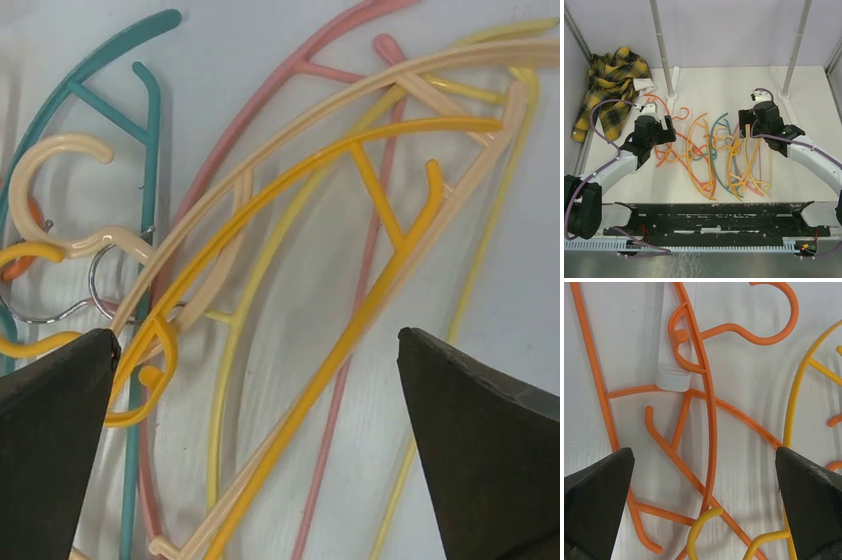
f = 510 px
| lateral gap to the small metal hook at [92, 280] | Left 9.2 centimeters. |
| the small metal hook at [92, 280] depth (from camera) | 28.5 centimeters. |
